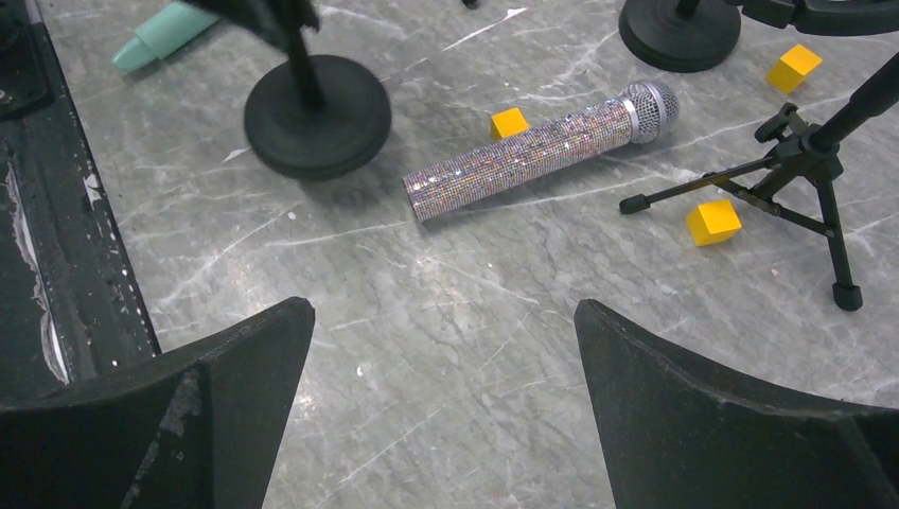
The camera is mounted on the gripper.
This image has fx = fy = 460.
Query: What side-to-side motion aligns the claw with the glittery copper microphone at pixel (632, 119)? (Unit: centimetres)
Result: 14.2 cm right
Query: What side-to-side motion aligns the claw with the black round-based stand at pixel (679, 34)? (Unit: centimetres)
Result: 20.8 cm right
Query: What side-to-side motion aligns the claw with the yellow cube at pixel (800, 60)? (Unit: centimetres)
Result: 30.0 cm right
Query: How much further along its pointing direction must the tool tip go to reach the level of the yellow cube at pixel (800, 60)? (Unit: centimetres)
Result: 29.8 cm
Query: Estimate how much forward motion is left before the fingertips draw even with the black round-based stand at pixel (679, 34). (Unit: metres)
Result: 0.344 m
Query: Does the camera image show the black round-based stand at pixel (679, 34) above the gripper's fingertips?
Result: yes
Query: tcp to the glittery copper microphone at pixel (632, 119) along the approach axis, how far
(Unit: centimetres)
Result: 23.2 cm
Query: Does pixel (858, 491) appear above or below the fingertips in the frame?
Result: below
